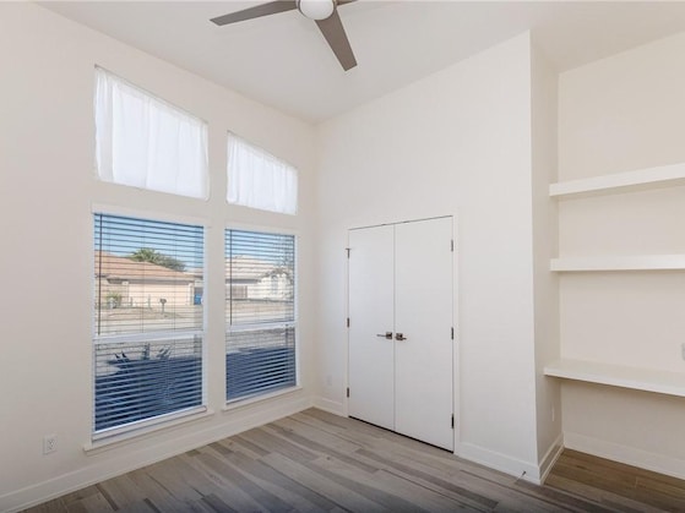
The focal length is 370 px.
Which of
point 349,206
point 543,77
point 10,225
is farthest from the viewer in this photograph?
point 349,206

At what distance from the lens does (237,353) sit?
381 centimetres

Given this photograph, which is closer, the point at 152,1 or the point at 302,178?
the point at 152,1

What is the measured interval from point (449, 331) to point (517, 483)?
123 cm

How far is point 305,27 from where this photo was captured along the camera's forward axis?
9.36 feet

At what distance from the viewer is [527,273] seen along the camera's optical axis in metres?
2.82

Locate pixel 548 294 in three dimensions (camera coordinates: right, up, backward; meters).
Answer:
(1.76, -0.32, -3.06)

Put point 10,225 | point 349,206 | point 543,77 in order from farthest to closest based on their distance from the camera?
point 349,206 > point 543,77 > point 10,225

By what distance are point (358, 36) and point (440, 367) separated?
2.93 metres

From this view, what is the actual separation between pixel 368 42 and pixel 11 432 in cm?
384

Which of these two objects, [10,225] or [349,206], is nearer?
[10,225]

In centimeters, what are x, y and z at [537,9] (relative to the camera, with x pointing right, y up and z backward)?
(143, 181, -263)

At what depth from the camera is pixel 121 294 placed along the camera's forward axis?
9.99 feet

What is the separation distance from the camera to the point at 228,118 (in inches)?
149

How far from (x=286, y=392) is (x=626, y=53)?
4634 millimetres

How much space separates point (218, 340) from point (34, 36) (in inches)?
108

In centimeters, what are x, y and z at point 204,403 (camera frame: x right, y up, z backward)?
(-131, -140, -351)

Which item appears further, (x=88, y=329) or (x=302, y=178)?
(x=302, y=178)

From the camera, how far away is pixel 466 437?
3.13 metres

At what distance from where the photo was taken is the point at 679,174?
99.1 inches

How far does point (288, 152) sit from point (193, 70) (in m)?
1.29

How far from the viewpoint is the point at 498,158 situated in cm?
303

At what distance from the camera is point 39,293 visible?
2.62 metres
